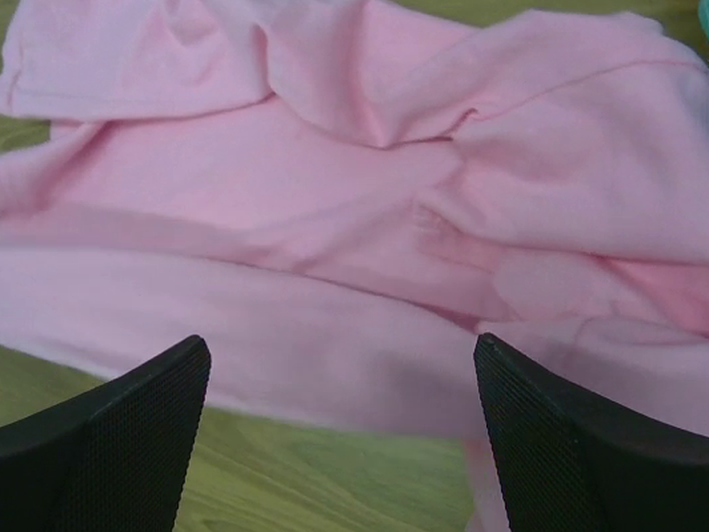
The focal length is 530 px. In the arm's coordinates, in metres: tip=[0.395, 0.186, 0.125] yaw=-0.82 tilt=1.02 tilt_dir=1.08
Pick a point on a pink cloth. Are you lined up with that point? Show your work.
Pink cloth: at (369, 195)
Spot straight below the gripper: (452, 331)
Gap right in the picture ≈ -0.042 m
Gap up in the picture ≈ 0.068 m
Picture right, in the arm's axes = (cos(yaw), sin(yaw)) = (cos(-0.82), sin(-0.82)) = (0.682, -0.731)
Picture up, in the arm's axes = (-sin(yaw), cos(yaw)) = (0.731, 0.682)
Move = gap right × picture right + gap up × picture up = -0.042 × (0.682, -0.731) + 0.068 × (0.731, 0.682) = (0.021, 0.077) m
New position = tip + move = (0.395, 0.186) + (0.021, 0.077) = (0.416, 0.263) m
Distance to move = √(0.021² + 0.077²) = 0.080 m
Lined up (within 0.02 m)? 0.080 ≥ 0.02, so no
